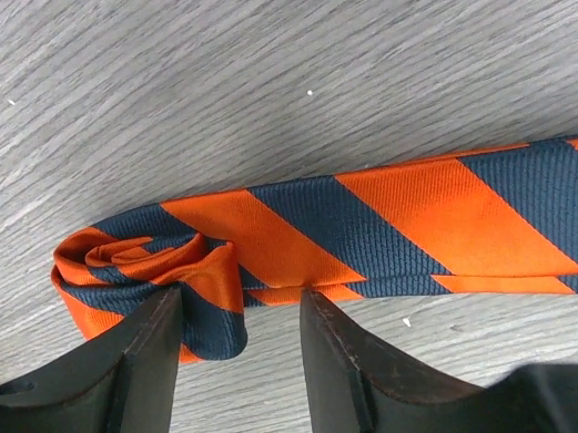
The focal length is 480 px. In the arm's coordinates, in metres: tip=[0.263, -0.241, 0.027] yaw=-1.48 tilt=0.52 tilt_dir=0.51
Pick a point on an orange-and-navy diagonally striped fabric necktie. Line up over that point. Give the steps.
Orange-and-navy diagonally striped fabric necktie: at (569, 215)
Going straight down, the gripper lands at: (237, 296)
Offset right in the image: about 0.085 m
Offset up in the image: about 0.035 m
Image right, in the arm's axes = (cos(yaw), sin(yaw)) = (cos(-1.48), sin(-1.48)) = (0.091, -0.996)
Image up, in the arm's axes = (-sin(yaw), cos(yaw)) = (0.996, 0.091)
Move = offset right * image right + offset up * image up = 0.085 * (0.091, -0.996) + 0.035 * (0.996, 0.091) = (0.043, -0.081) m
Goal = tip + move = (0.263, -0.241) + (0.043, -0.081) = (0.306, -0.322) m
Length of the move = sqrt(0.043^2 + (-0.081)^2) = 0.092 m
Lined up before moving (within 0.02 m)? 0.092 >= 0.02, so no
